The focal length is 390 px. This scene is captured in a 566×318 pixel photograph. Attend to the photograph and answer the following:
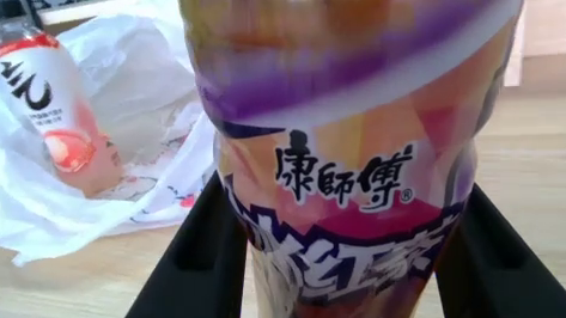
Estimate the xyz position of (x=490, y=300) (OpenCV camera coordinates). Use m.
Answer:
(0.038, 0.026, 0.068)

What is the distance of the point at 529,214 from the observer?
10.93 inches

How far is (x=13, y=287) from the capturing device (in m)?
0.356

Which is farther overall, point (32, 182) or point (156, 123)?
point (156, 123)

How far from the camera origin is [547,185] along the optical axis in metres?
0.299

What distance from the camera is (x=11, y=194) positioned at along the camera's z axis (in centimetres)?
37.6

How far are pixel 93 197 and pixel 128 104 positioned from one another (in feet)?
0.527

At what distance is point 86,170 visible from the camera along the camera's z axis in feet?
1.418

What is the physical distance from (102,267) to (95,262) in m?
0.012

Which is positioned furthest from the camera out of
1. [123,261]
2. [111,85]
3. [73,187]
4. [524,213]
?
[111,85]

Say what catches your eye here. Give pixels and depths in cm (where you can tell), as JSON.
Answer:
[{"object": "bottle", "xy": [357, 108]}, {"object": "bag", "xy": [129, 108], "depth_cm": 55.0}]

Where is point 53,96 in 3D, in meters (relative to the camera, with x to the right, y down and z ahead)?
(-0.221, -0.061, 0.397)

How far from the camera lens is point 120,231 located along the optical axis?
0.356 metres

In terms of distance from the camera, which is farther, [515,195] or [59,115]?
[59,115]

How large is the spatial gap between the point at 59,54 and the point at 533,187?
0.445 metres

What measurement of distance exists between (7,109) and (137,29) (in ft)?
0.527

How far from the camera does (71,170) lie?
428 millimetres

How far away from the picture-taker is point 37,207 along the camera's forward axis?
0.369 meters
